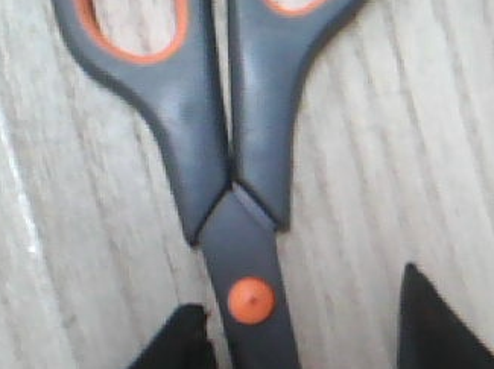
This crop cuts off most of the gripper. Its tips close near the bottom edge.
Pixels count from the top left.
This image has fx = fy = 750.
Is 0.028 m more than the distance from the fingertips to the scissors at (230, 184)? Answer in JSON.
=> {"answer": false}
